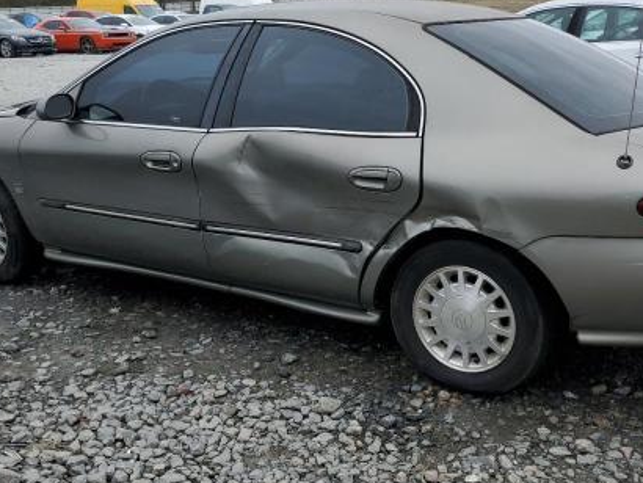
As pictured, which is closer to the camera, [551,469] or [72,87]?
[551,469]

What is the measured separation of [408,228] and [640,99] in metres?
1.18

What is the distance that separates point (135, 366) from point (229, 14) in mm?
1707

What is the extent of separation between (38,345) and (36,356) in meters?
0.13

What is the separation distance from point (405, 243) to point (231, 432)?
0.99 metres

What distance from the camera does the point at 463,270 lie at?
11.1ft

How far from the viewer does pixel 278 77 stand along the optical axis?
12.8ft

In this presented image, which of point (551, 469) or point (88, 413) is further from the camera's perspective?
point (88, 413)

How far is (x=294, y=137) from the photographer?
372 centimetres

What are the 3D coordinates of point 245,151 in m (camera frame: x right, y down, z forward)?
(-0.33, -0.39, 3.85)

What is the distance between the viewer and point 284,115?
12.5 feet

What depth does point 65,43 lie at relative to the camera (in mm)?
34329

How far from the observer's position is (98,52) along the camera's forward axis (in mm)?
34160

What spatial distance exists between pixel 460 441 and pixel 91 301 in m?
2.42

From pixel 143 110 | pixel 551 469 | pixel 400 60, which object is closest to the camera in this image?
pixel 551 469

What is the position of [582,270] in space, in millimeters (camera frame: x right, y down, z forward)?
(937, 104, 3075)

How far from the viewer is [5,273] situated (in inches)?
199

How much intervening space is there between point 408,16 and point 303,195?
0.90 metres

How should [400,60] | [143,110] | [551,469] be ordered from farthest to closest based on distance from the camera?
[143,110]
[400,60]
[551,469]

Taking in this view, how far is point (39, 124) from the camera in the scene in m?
4.73

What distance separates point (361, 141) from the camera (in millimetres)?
3535

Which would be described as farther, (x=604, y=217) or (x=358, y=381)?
(x=358, y=381)

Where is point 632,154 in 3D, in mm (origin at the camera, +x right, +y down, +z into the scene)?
(1107, -311, 3046)
